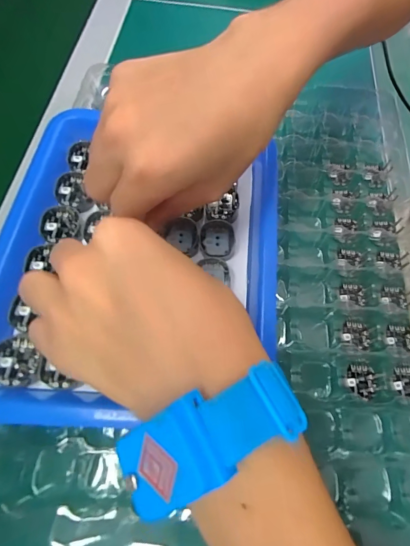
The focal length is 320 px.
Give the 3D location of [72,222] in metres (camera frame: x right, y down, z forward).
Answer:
(-0.088, -0.035, 0.232)

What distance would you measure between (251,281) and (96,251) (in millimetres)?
113

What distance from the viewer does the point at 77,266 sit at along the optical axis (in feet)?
0.45

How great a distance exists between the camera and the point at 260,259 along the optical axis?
0.704 ft

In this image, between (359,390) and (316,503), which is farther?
(359,390)

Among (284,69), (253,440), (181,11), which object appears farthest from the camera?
(181,11)

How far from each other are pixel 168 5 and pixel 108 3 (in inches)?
3.02

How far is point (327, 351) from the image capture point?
22.5cm

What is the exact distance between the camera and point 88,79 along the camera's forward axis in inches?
11.93

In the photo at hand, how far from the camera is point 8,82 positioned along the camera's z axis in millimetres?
1001

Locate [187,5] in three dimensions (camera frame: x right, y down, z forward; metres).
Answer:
(-0.018, -0.330, 0.385)

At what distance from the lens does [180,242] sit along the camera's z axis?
0.23 m

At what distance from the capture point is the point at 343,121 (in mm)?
281

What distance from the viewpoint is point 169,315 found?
0.395 ft

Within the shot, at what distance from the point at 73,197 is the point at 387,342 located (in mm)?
250

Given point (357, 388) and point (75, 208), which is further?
point (75, 208)

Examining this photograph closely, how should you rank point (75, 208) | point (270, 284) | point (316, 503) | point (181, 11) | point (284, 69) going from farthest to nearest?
point (181, 11) → point (75, 208) → point (270, 284) → point (284, 69) → point (316, 503)

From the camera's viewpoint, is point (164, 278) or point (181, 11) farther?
point (181, 11)

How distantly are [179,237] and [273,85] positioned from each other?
0.12m

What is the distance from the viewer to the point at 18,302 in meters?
0.21

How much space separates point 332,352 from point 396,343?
1.95 inches

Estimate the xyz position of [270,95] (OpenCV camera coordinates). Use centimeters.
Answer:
(3.2, -8.5, 14.6)

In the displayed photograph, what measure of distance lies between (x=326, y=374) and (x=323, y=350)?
0.02 meters
